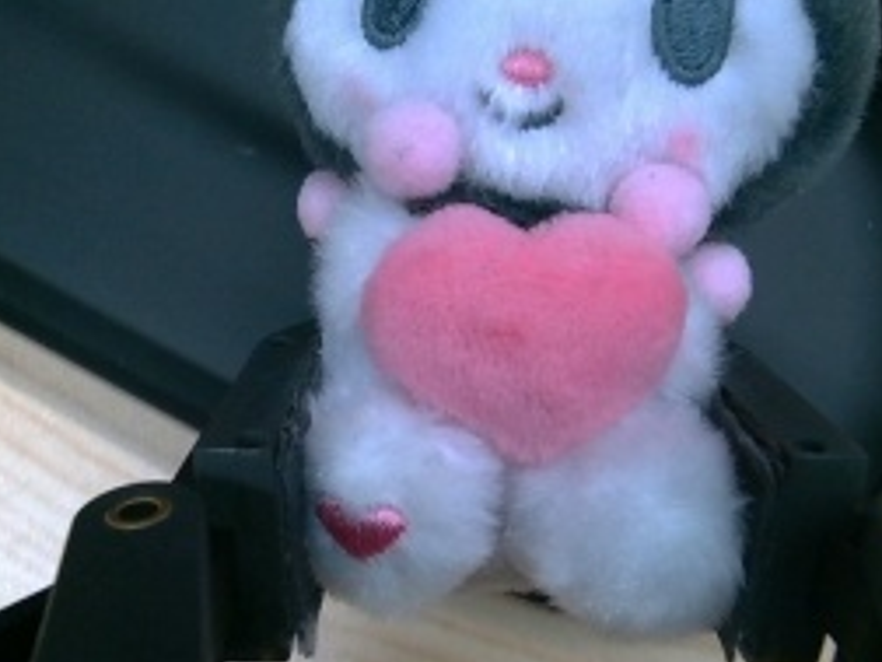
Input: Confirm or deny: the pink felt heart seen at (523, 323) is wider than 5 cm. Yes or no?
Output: no
